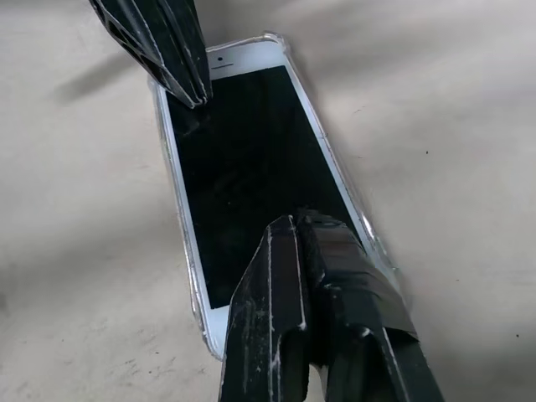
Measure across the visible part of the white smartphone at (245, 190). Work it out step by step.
True size ≈ 5.5 cm
Edges: (179, 218), (332, 154)
Size in pixels = √((332 − 179)² + (218 − 154)²) = 166 px
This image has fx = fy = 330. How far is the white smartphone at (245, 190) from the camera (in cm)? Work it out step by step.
Depth = focal length × true size ÷ size in pixels = 330 × 5.5 ÷ 166 = 10.9 cm
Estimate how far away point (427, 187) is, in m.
0.10
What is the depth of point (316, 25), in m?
0.13
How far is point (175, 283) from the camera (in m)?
0.10
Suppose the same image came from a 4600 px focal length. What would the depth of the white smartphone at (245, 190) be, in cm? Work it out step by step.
Depth = focal length × true size ÷ size in pixels = 4600 × 5.5 ÷ 166 = 152.4 cm
